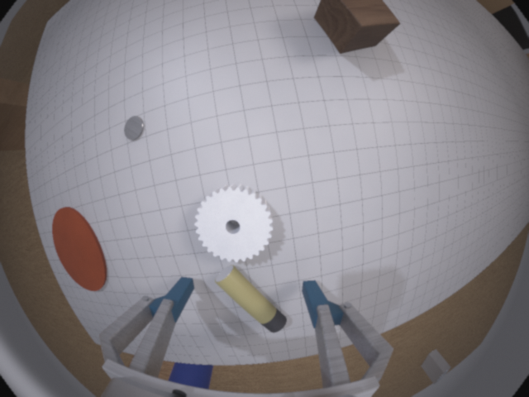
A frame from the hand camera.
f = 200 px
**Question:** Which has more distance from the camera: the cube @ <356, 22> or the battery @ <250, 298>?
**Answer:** the battery

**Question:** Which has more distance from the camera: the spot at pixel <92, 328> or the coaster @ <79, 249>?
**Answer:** the spot at pixel <92, 328>

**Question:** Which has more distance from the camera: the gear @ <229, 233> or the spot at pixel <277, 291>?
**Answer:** the spot at pixel <277, 291>

